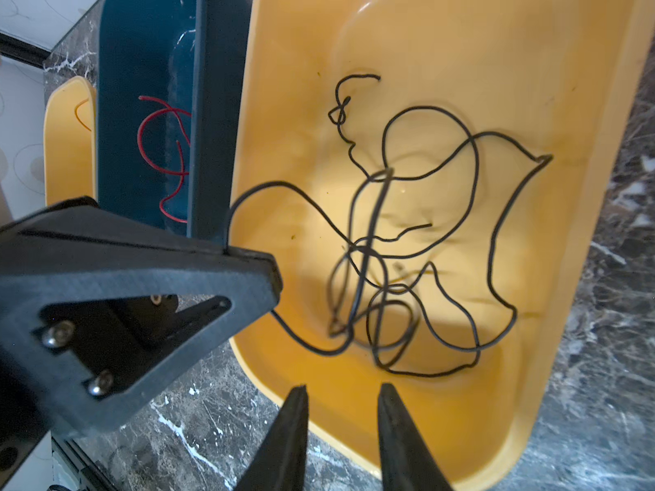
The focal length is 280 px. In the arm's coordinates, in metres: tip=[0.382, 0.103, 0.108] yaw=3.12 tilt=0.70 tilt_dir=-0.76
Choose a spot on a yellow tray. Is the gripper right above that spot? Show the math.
Yellow tray: pixel (532, 67)
Where the gripper would land: (417, 327)
Offset right in the image ≈ 0.058 m
Offset up in the image ≈ 0.130 m
Image right, in the arm's axes = (cos(yaw), sin(yaw)) = (cos(3.12), sin(3.12)) = (-1.000, 0.022)
Image up, in the arm's axes = (-sin(yaw), cos(yaw)) = (-0.022, -1.000)
Move = offset right · image right + offset up · image up = 0.058 · (-1.000, 0.022) + 0.130 · (-0.022, -1.000) = (-0.061, -0.129) m
Goal = tip + move = (0.382, 0.103) + (-0.061, -0.129) = (0.321, -0.026) m
Distance to move = √((-0.061)² + (-0.129)²) = 0.143 m
Lined up (within 0.02 m)? 0.143 ≥ 0.02, so no
